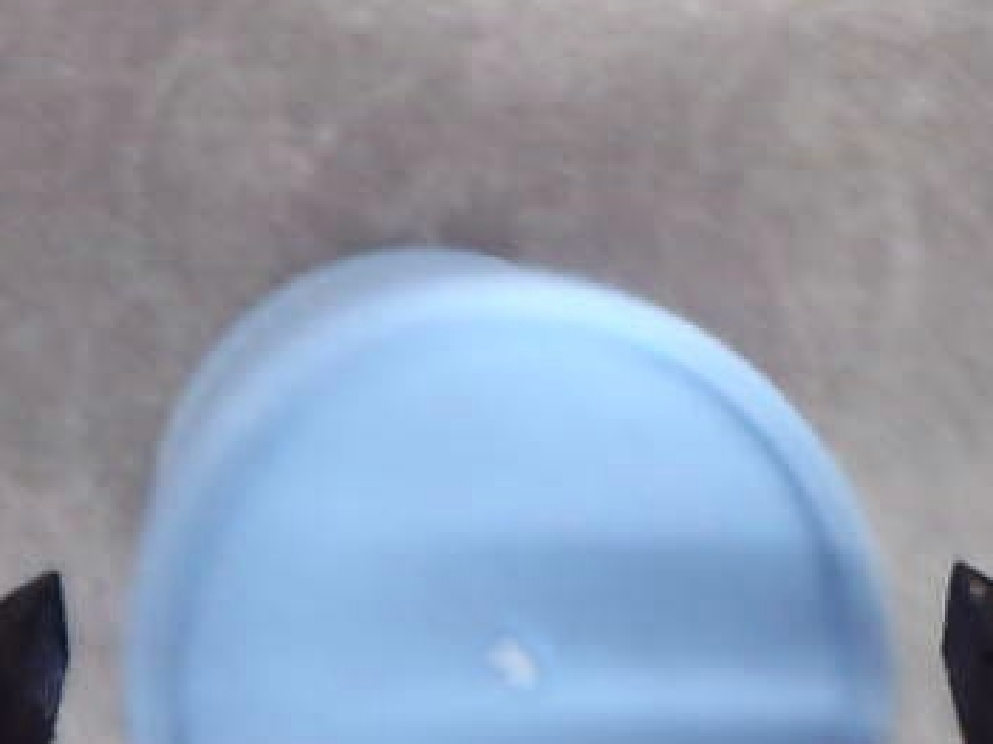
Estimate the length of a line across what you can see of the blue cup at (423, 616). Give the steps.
Actual size ≈ 5.7 cm
Endpoints: (134, 616), (881, 616)
Apparent size = 881 - 134 = 747 px
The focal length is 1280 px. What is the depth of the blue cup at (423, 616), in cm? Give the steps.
Depth = focal length × actual size / apparent size = 1280 × 5.7 / 747 = 9.8 cm
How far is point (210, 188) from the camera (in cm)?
20.3
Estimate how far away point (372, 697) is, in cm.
9.4
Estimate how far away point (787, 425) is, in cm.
10.0
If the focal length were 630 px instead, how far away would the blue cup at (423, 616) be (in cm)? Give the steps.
Depth = focal length × actual size / apparent size = 630 × 5.7 / 747 = 4.8 cm
